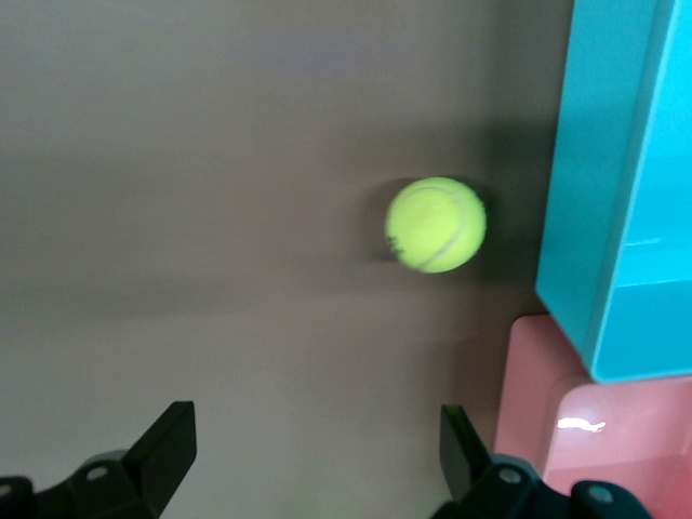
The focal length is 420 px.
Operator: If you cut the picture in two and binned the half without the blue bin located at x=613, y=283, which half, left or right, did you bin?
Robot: left
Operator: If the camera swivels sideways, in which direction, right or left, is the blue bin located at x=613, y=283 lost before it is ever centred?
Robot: left
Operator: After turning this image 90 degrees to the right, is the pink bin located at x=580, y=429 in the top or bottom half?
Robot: bottom
